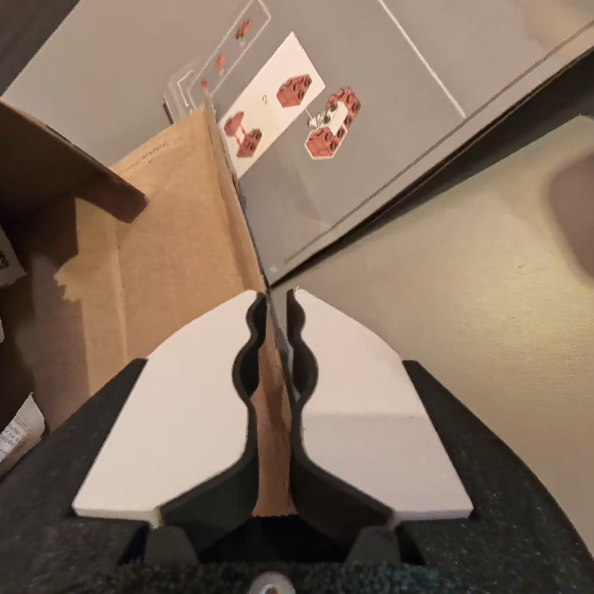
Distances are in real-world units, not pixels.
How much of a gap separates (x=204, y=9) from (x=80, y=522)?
0.255 m

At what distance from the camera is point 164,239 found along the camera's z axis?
0.657 feet

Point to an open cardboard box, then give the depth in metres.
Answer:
(163, 224), 0.202 metres

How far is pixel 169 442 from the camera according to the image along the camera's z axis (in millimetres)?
71

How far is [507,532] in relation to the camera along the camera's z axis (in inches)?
2.33

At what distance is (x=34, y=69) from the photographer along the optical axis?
0.900 feet

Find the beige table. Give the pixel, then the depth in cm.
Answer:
(521, 367), 13.9 cm

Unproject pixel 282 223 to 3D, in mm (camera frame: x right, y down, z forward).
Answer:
(-8, -31, 177)

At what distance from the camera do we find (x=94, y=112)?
24.4 centimetres

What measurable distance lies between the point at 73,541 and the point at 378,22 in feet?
0.593

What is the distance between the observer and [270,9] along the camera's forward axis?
18.8 centimetres

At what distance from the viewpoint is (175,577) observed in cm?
4.7

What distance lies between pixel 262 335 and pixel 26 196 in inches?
7.43

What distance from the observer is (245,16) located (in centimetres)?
19.7

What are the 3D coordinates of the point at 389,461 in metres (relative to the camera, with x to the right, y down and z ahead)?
(0.016, 0.030, 0.069)

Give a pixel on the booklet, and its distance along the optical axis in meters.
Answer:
(343, 9), 0.165 meters

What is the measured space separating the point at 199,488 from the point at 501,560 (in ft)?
0.152
